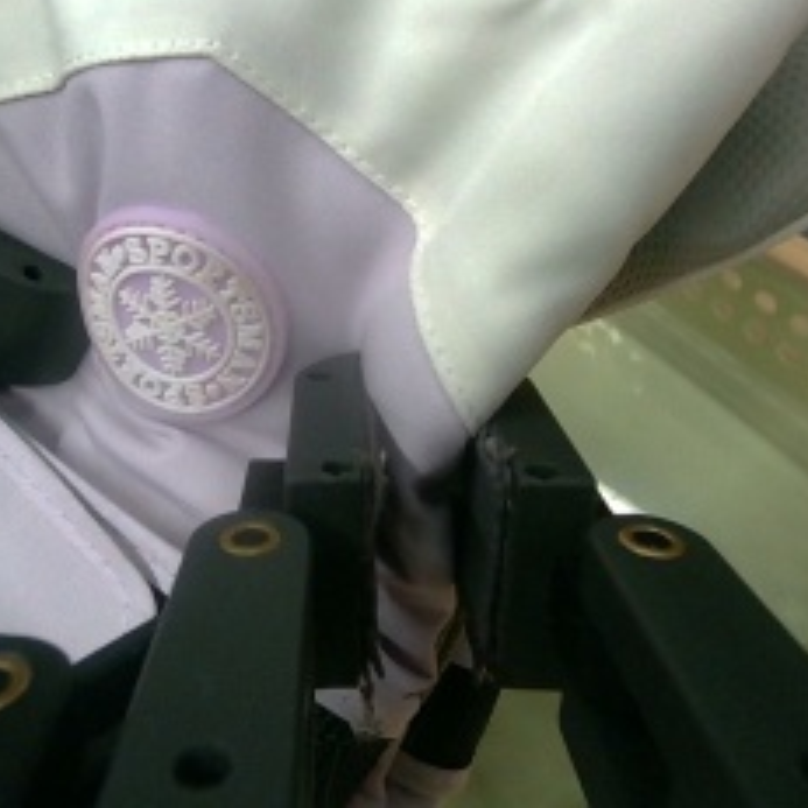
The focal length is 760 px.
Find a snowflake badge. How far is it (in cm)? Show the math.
Pixel: (180, 309)
Opposite edges: (180, 232), (180, 414)
Apparent size = 414 − 232 = 182 px
Real size ≈ 2.4 cm
Depth = focal length × real size / apparent size = 760 × 2.4 / 182 = 10.0 cm
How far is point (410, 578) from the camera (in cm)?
9.5
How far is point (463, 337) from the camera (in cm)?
8.2
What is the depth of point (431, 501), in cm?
9.3
